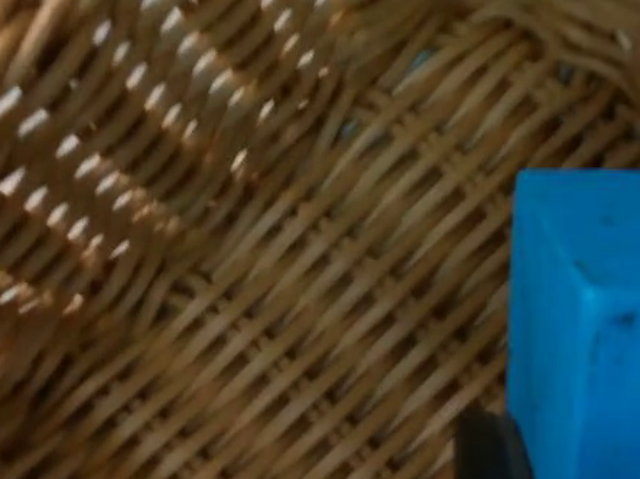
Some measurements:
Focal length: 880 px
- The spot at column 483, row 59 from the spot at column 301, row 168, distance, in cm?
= 4.0
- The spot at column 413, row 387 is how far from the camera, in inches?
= 6.4
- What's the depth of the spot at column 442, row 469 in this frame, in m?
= 0.159
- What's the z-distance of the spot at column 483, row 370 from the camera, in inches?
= 6.3
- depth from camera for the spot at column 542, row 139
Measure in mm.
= 164
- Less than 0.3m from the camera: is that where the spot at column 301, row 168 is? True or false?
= True
